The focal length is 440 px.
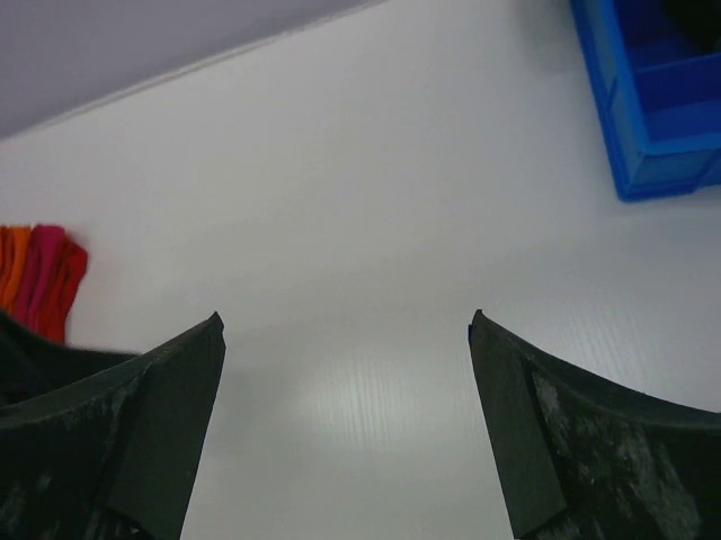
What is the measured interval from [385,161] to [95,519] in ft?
1.414

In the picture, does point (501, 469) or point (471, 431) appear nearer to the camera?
point (501, 469)

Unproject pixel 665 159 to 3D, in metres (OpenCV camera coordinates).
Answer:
(0.219, -0.082, 0.317)

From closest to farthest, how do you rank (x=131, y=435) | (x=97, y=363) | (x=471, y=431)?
(x=131, y=435)
(x=97, y=363)
(x=471, y=431)

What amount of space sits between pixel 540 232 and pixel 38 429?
1.286ft

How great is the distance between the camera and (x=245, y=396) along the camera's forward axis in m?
0.431

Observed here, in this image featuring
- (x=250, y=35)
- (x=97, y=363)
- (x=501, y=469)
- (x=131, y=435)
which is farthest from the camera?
(x=250, y=35)

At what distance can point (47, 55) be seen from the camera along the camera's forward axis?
60.6 cm

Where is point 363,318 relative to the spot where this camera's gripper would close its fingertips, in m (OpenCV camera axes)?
(0.006, 0.024, 0.270)

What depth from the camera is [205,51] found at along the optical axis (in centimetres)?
62.1

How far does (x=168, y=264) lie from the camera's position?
0.518 meters

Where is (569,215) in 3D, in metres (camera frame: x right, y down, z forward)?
(0.182, -0.051, 0.390)

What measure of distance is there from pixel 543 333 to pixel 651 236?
120mm

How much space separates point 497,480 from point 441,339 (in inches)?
4.71

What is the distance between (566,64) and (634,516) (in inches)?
18.89

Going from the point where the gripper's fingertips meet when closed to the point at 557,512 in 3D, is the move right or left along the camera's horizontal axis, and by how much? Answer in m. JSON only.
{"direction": "right", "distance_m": 0.043}

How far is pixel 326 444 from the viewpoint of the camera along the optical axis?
15.37 inches

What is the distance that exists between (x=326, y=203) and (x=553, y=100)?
251 millimetres

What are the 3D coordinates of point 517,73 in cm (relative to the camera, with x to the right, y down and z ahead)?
(16.0, -20.7, 45.6)

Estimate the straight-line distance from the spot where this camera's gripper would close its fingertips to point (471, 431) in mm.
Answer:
253

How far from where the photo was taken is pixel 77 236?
0.587 meters

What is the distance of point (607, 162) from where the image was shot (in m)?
0.395

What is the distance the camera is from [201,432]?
0.421 feet

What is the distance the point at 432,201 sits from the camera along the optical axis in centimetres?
43.7

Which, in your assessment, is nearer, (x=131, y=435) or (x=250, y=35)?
(x=131, y=435)

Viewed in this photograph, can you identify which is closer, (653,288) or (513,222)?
(653,288)

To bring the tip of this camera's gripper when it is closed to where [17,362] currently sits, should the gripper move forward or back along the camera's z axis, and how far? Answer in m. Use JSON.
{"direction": "forward", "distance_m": 0.118}
